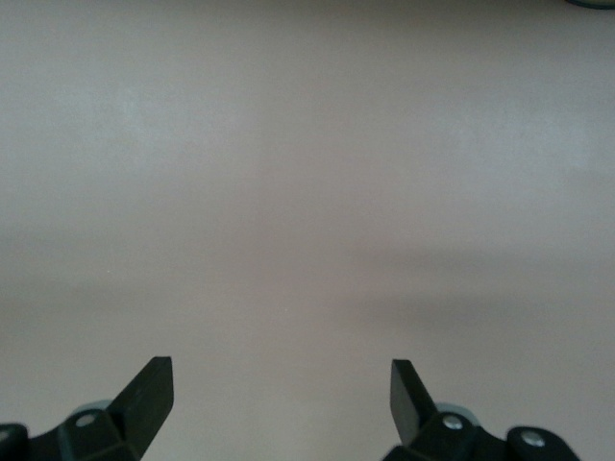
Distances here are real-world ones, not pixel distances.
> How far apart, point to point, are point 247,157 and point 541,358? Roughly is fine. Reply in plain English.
56 cm
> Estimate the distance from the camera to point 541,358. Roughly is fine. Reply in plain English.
Around 60 cm.
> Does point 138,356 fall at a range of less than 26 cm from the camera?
no
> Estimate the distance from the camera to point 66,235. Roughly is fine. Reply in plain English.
That's 55 cm.
